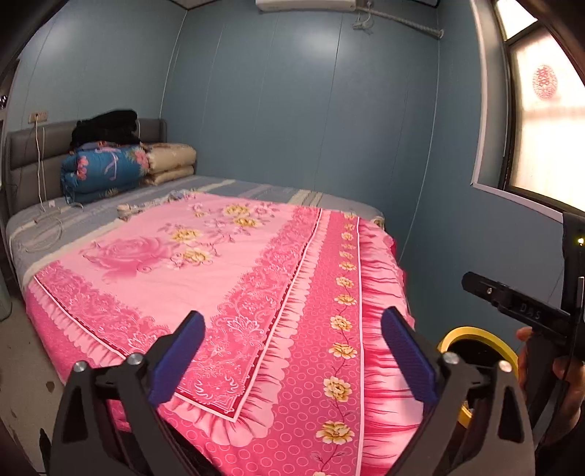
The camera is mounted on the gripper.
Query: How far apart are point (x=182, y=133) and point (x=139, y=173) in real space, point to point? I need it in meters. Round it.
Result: The distance is about 0.96 meters.
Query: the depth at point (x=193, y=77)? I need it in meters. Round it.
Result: 1.68 meters from the camera.
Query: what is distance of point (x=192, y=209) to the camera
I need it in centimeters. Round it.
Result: I'd estimate 102 centimeters.
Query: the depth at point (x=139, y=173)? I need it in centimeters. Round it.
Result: It's roughly 129 centimeters from the lens.
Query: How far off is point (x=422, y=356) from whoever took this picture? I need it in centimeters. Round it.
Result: It's about 8 centimeters away.
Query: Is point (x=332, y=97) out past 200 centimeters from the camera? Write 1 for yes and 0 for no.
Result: 0
